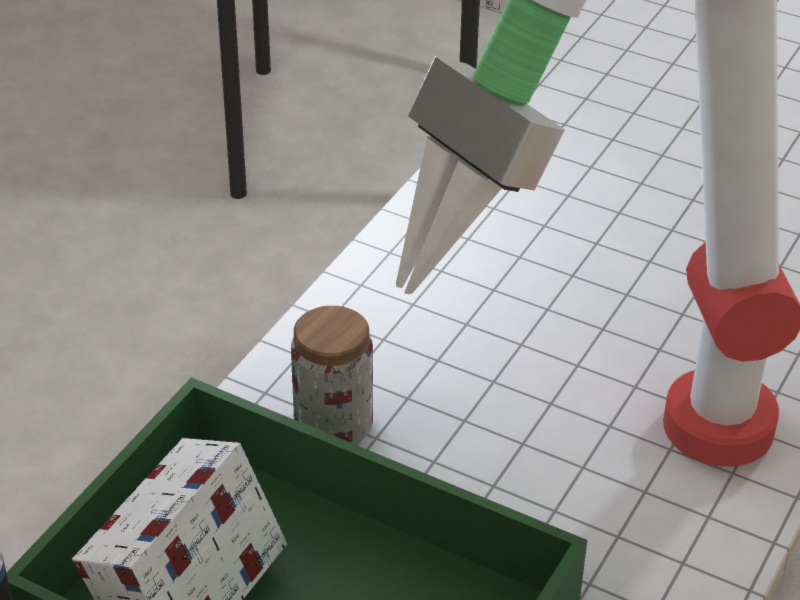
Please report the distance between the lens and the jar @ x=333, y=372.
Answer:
1.44 metres
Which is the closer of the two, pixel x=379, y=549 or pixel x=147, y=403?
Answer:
pixel x=379, y=549
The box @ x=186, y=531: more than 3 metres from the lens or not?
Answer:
no
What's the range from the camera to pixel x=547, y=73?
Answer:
1.98 metres
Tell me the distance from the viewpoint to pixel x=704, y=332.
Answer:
1.45 metres
